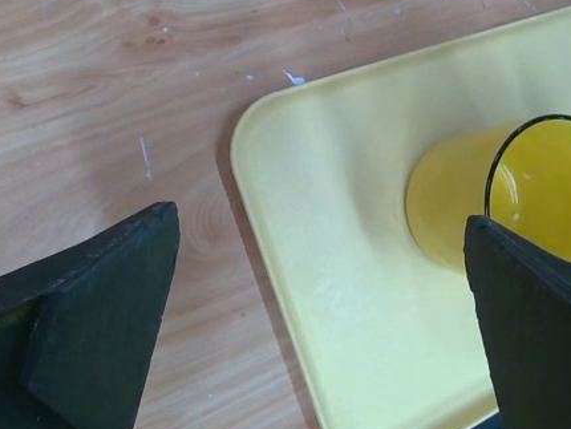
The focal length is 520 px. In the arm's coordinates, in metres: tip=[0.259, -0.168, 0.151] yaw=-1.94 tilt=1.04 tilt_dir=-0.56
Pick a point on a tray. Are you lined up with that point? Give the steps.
Tray: pixel (327, 230)
Spot straight below the gripper: (240, 219)
Gap right in the image ≈ 0.049 m
Gap up in the image ≈ -0.005 m
Image right, in the arm's axes = (cos(yaw), sin(yaw)) = (cos(-1.94), sin(-1.94)) = (-0.361, -0.933)
Image up, in the arm's axes = (-sin(yaw), cos(yaw)) = (0.933, -0.361)
Move = gap right × image right + gap up × image up = 0.049 × (-0.361, -0.933) + (-0.005) × (0.933, -0.361) = (-0.022, -0.044) m
New position = tip + move = (0.259, -0.168) + (-0.022, -0.044) = (0.237, -0.212) m
Distance to move = √((-0.022)² + (-0.044)²) = 0.049 m
Lined up (within 0.02 m)? 0.049 ≥ 0.02, so no
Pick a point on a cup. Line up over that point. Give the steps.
Cup: pixel (539, 197)
Spot straight below the gripper: (240, 219)
Gap right in the image ≈ 0.170 m
Gap up in the image ≈ 0.018 m
Image right, in the arm's axes = (cos(yaw), sin(yaw)) = (cos(-1.94), sin(-1.94)) = (-0.361, -0.933)
Image up, in the arm's axes = (-sin(yaw), cos(yaw)) = (0.933, -0.361)
Move = gap right × image right + gap up × image up = 0.170 × (-0.361, -0.933) + 0.018 × (0.933, -0.361) = (-0.045, -0.165) m
New position = tip + move = (0.259, -0.168) + (-0.045, -0.165) = (0.214, -0.333) m
Distance to move = √((-0.045)² + (-0.165)²) = 0.171 m
Lined up before moving (within 0.02 m)? 0.171 ≥ 0.02, so no
